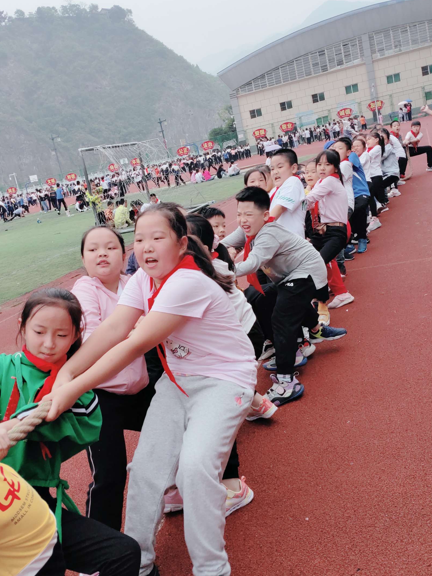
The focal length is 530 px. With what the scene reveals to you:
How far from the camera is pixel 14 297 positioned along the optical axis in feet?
38.6

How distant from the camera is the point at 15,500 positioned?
1552 mm

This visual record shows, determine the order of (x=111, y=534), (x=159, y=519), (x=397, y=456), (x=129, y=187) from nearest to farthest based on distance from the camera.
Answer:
(x=111, y=534)
(x=159, y=519)
(x=397, y=456)
(x=129, y=187)

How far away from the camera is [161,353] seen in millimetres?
2757

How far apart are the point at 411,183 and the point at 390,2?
49.4 m

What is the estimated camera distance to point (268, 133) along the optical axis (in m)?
58.0

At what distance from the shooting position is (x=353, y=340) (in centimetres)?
515

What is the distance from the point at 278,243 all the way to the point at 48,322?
2.41 meters

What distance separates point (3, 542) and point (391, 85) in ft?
200

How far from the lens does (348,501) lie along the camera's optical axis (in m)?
2.93

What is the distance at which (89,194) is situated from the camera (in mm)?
17959

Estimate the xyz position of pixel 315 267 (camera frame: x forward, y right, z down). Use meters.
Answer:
(4.42, 0.82, -0.17)

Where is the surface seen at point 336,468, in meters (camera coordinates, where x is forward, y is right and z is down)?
(3.25, 0.74, 1.11)

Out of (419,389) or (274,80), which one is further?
(274,80)

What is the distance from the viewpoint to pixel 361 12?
55686 millimetres

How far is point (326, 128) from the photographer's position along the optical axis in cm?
4643

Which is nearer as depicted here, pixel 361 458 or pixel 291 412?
pixel 361 458

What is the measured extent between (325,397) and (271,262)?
1.17 metres

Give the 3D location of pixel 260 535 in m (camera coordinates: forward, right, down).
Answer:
(2.85, 0.24, 1.33)

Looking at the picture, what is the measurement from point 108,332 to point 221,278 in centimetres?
69

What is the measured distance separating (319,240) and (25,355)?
15.1ft

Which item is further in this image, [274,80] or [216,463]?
[274,80]

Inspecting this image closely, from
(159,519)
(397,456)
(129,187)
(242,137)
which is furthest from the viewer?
(242,137)
